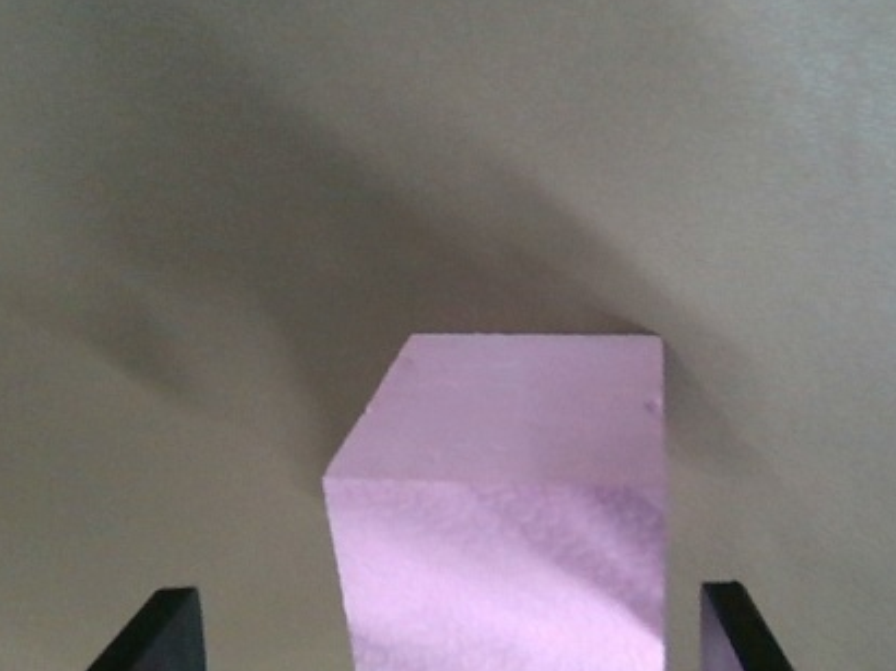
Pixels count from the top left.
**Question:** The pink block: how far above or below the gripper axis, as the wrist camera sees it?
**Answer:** up by 29 mm

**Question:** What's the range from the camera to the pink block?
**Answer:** 140 mm

